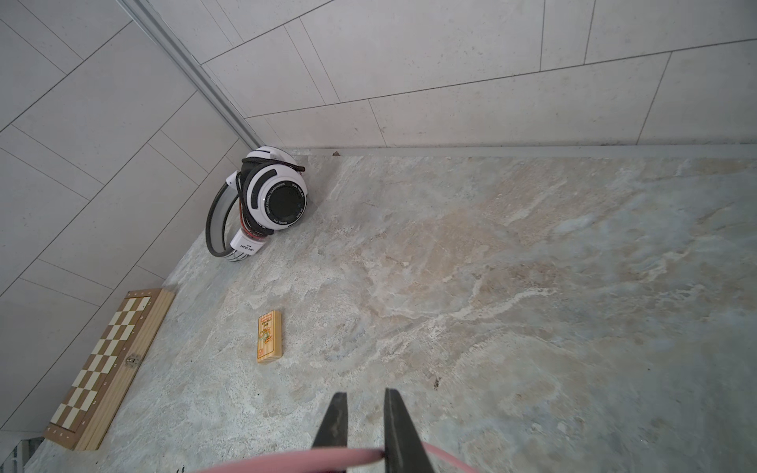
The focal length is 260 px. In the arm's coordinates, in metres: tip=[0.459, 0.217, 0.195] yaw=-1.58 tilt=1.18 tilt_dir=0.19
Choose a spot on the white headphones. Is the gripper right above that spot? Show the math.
White headphones: pixel (270, 200)
Where the gripper would land: (450, 446)
Offset right in the picture ≈ -0.194 m
Offset up in the picture ≈ 0.287 m
Picture right, in the arm's axes = (cos(yaw), sin(yaw)) = (cos(-1.58), sin(-1.58)) = (-0.009, -1.000)
Picture up, in the arm's axes = (-sin(yaw), cos(yaw)) = (1.000, -0.009)
Move = offset right × picture right + offset up × picture up = -0.194 × (-0.009, -1.000) + 0.287 × (1.000, -0.009) = (0.289, 0.191) m
Target = tip + move = (0.459, 0.217) + (0.289, 0.191) = (0.748, 0.408) m
Distance to move = √(0.289² + 0.191²) = 0.346 m
Lined up (within 0.02 m)? 0.346 ≥ 0.02, so no
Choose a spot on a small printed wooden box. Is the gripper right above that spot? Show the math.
Small printed wooden box: pixel (269, 335)
Where the gripper would land: (450, 446)
Offset right in the picture ≈ -0.204 m
Offset up in the picture ≈ 0.117 m
Picture right, in the arm's axes = (cos(yaw), sin(yaw)) = (cos(-1.58), sin(-1.58)) = (-0.009, -1.000)
Picture up, in the arm's axes = (-sin(yaw), cos(yaw)) = (1.000, -0.009)
Move = offset right × picture right + offset up × picture up = -0.204 × (-0.009, -1.000) + 0.117 × (1.000, -0.009) = (0.119, 0.203) m
Target = tip + move = (0.459, 0.217) + (0.119, 0.203) = (0.578, 0.420) m
Distance to move = √(0.119² + 0.203²) = 0.235 m
Lined up (within 0.02 m)? 0.235 ≥ 0.02, so no
